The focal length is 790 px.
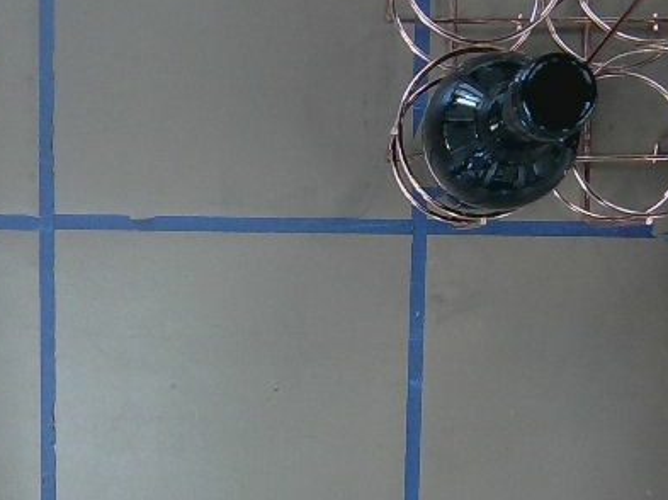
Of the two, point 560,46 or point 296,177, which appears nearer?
point 560,46

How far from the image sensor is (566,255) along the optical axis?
1.687ft

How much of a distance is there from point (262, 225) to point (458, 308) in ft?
0.461

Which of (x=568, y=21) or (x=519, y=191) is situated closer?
(x=519, y=191)

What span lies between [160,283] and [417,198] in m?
0.179

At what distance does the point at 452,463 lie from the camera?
1.701 ft

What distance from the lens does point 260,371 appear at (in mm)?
523

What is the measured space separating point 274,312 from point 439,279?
11.2 cm

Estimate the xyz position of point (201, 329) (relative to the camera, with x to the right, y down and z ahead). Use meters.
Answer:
(-0.088, 0.053, 0.525)

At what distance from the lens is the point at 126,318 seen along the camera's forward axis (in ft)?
1.728

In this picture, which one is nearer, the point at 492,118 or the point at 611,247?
the point at 492,118

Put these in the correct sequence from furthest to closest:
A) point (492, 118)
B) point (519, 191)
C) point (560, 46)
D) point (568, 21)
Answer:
1. point (568, 21)
2. point (560, 46)
3. point (519, 191)
4. point (492, 118)

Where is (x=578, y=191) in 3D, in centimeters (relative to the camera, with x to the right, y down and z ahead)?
(16.1, -3.9, 51.5)

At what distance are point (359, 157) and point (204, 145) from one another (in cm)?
10.1

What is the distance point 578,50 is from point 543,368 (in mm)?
209

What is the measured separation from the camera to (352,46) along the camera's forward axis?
0.520 m

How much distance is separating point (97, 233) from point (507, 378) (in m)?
0.288

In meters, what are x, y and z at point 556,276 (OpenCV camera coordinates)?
(0.148, 0.017, 0.515)

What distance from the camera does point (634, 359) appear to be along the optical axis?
51.3cm

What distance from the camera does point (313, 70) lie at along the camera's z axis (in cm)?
52.1

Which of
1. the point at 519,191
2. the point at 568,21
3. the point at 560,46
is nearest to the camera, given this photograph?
the point at 519,191

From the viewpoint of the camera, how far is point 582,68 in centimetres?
26.2

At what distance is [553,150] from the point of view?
33.6cm
